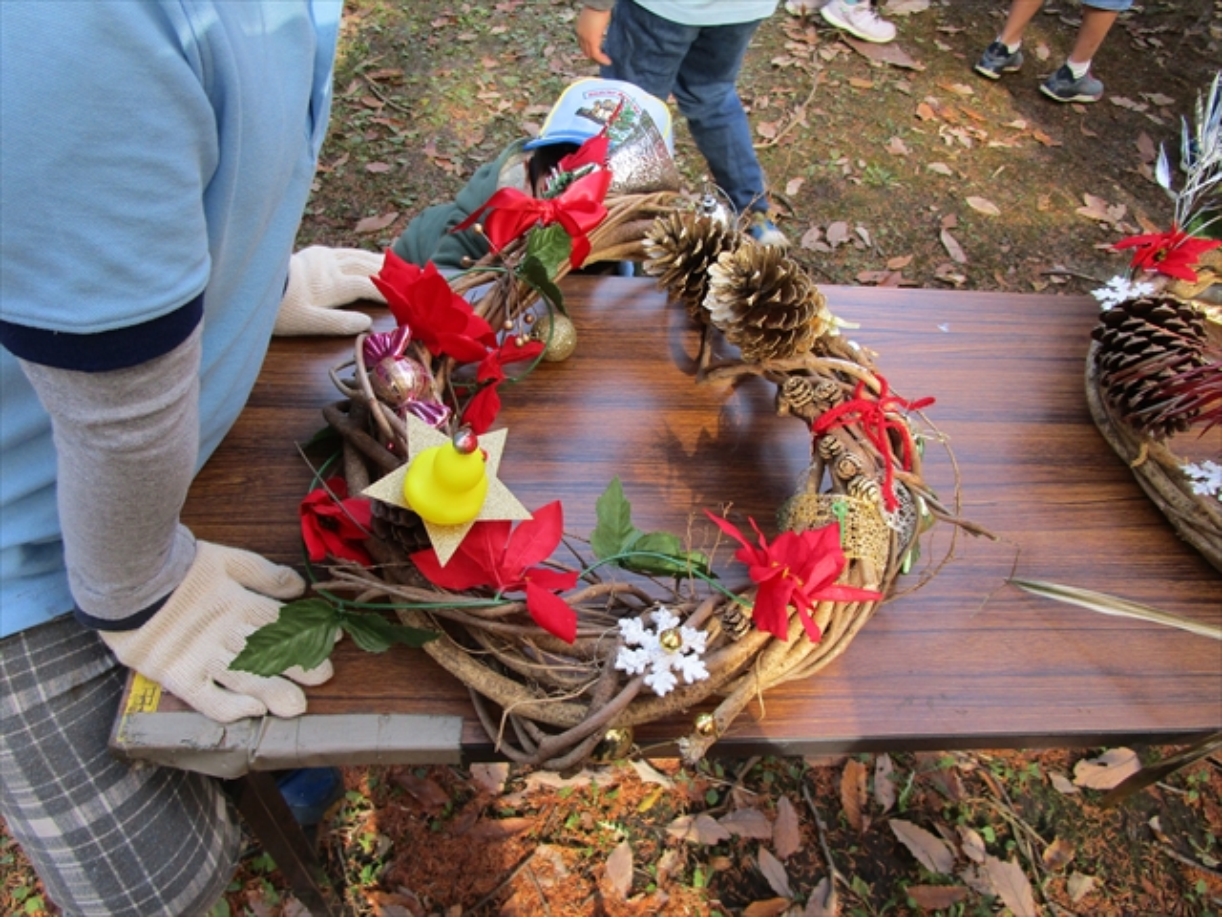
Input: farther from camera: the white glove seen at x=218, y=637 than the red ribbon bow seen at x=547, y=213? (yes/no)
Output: no
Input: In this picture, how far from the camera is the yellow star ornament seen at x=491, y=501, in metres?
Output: Roughly 0.668 metres.
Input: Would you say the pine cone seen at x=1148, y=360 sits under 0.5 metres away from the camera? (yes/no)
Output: no
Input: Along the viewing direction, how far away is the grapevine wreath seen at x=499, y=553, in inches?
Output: 26.5 inches or so.
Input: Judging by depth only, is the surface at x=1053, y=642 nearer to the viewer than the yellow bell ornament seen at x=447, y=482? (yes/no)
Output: no
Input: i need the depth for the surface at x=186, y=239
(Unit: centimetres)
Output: I'd estimate 55.2 centimetres.
